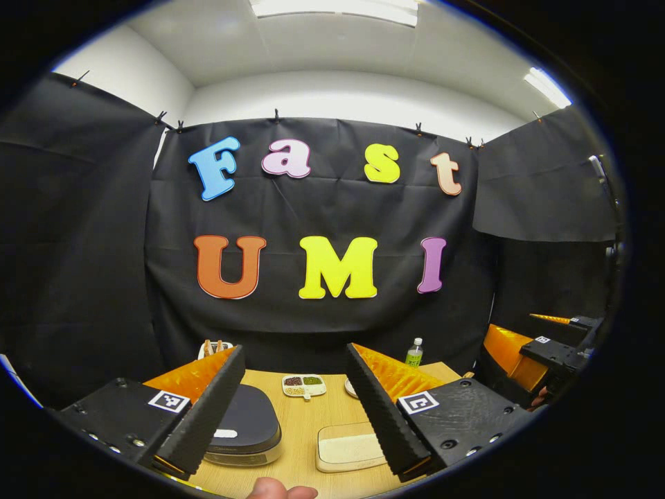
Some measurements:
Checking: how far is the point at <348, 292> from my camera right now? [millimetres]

914 millimetres

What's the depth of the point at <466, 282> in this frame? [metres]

0.895 metres

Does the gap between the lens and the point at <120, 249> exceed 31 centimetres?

Yes

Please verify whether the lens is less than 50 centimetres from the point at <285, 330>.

No

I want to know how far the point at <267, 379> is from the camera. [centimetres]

65.1 centimetres

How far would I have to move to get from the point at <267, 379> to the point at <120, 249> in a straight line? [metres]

0.835 metres

